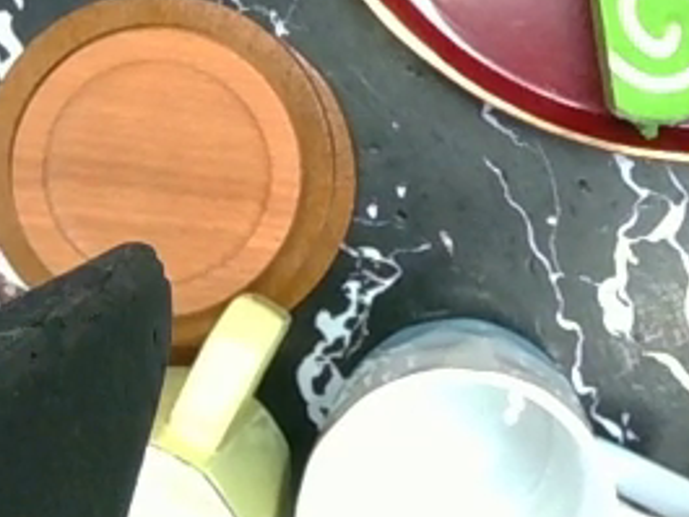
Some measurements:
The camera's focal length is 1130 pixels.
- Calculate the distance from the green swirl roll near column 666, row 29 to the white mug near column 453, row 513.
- 15.9cm
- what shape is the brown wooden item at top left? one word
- round
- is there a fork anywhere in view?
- No, there's no fork in view.
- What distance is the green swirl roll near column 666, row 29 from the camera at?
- 33.7cm
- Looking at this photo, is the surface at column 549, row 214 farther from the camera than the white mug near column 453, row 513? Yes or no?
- yes
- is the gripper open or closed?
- can't tell, only one finger visible
